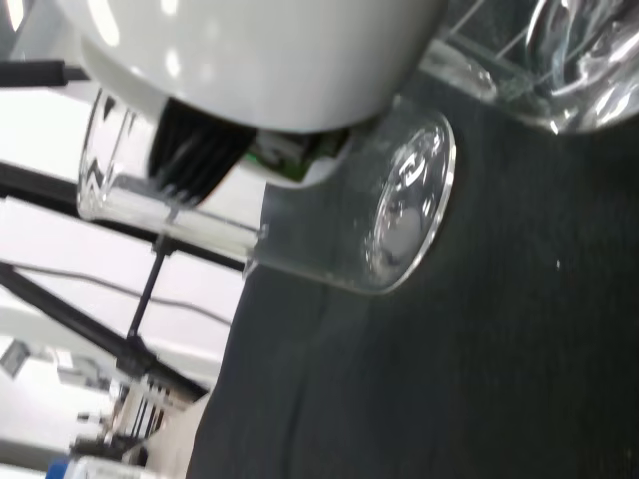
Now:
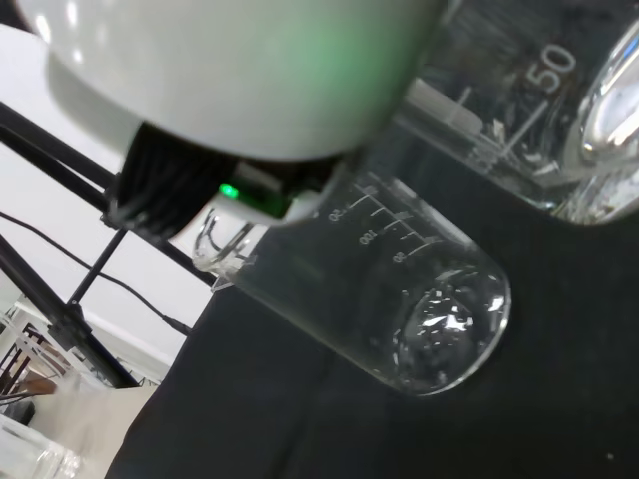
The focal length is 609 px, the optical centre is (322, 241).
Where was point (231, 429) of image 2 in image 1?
[262, 401]
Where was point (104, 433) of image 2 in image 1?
[188, 449]
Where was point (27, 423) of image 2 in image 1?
[144, 465]
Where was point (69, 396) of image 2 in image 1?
[166, 428]
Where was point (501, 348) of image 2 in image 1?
[452, 204]
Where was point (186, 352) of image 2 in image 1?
[231, 346]
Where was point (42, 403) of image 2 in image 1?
[152, 443]
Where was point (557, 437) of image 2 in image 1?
[507, 267]
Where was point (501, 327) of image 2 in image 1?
[447, 184]
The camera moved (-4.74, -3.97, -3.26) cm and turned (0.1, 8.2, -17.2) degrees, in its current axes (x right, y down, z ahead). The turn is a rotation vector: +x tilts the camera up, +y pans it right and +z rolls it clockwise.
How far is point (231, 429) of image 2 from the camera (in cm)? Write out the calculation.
Same point in image 1: (262, 401)
Lens distortion: small
Without the rotation = (262, 401) rotated by (-0.1, -8.2, 17.2) degrees = (127, 368)
Shift in x = 127 − 231 = -104 px
Pixels from centre = 127 − 322 = -195 px
Depth = (focal length × move right − pixels from centre × move ahead) ÷ shift = (609 × (-4.74) − (-195) × (-3.26)) ÷ (-104) = (-2886.66 − 635.7) ÷ (-104) = -3522.36 ÷ (-104) = 33.9 cm
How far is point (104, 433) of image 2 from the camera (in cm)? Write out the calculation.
Same point in image 1: (188, 449)
Lens distortion: small
Without the rotation = (188, 449) rotated by (-0.1, -8.2, 17.2) degrees = (34, 396)
Shift in x = 34 − 104 = -70 px
Pixels from centre = 34 − 322 = -288 px
Depth = (focal length × move right − pixels from centre × move ahead) ÷ shift = (609 × (-4.74) − (-288) × (-3.26)) ÷ (-70) = (-2886.66 − 938.88) ÷ (-70) = -3825.54 ÷ (-70) = 54.7 cm
